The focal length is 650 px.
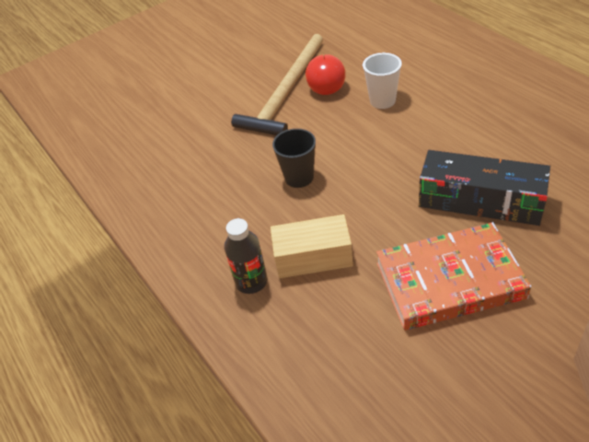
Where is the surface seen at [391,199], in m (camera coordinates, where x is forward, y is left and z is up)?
(1.102, -0.165, 0.037)

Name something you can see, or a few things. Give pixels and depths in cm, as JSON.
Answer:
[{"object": "hammer", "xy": [278, 96], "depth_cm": 129.4}, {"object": "cup", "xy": [295, 166], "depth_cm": 109.7}, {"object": "bottle", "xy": [245, 258], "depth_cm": 93.8}, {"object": "box", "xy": [484, 187], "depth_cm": 100.4}]

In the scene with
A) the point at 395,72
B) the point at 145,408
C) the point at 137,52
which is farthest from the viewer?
the point at 145,408

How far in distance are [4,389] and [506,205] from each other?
1663 mm

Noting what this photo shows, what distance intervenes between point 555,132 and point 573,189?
14.5cm

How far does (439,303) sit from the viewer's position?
916 mm

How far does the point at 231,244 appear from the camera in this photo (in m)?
0.934

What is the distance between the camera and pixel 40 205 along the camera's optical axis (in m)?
2.547

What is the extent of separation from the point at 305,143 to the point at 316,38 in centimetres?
38.6

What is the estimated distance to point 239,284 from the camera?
990 millimetres

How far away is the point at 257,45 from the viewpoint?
147.2 centimetres

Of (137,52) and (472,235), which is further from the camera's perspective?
(137,52)

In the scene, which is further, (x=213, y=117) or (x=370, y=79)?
(x=213, y=117)

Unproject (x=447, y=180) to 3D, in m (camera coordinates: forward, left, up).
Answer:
(1.022, -0.241, 0.063)

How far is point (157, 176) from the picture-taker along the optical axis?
47.62 inches

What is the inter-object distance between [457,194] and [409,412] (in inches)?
14.32

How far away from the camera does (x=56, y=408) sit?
193.5 centimetres

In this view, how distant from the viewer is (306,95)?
52.18 inches
